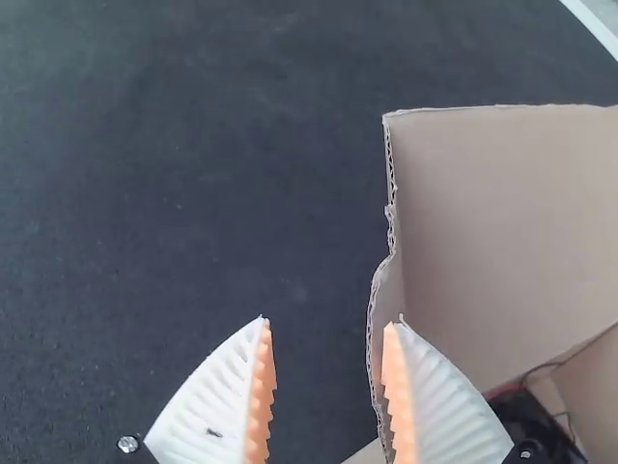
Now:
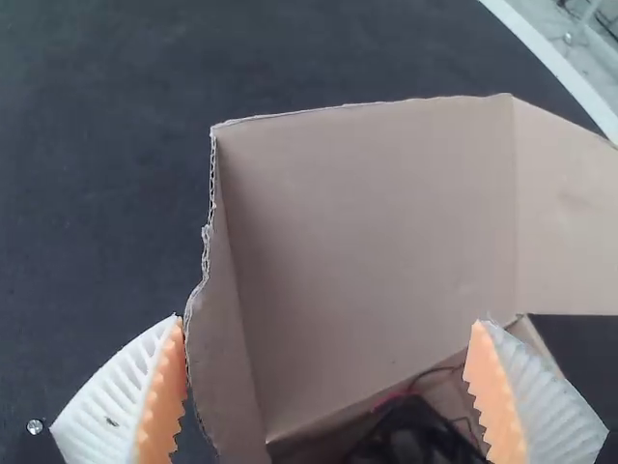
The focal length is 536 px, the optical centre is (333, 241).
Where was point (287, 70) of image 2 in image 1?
[397, 65]
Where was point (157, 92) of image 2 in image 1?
[270, 78]
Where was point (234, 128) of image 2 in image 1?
[405, 117]
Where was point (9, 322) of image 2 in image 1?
[114, 302]
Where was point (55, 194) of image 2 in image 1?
[166, 174]
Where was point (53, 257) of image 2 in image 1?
[165, 238]
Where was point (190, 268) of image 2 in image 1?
[311, 255]
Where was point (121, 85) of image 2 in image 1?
[232, 69]
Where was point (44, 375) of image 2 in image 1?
[153, 358]
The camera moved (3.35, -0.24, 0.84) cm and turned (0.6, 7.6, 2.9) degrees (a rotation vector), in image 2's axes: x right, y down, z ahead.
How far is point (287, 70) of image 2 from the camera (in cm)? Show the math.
In image 1: (397, 65)
Lens distortion: too large to triangulate
Depth by eye ≈ 50.1 cm
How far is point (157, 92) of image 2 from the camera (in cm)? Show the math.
In image 1: (270, 78)
Lens distortion: too large to triangulate
Depth by eye ≈ 43.0 cm
